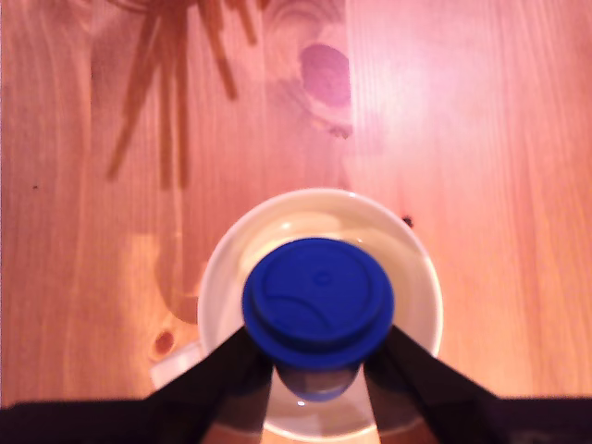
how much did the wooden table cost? i can't tell what the table cost just from a photo.
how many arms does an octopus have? eight arms
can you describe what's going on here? a dark gripper is holding a small object with a blue top above a cream mug. the mug sits on a wooden surface with visible knots, and there's a pinkish glare and some spiky shadows towards the top.
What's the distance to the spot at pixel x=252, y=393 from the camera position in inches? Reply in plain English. Looks like 3.8 inches.
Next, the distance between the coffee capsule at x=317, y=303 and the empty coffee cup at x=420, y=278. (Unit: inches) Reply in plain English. About 2.6 inches apart.
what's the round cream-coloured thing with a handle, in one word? mug
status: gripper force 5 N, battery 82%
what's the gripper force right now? it's 5 N
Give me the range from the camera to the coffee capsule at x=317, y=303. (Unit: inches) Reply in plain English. It's 3.6 inches away.
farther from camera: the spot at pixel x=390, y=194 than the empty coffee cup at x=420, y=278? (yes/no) yes
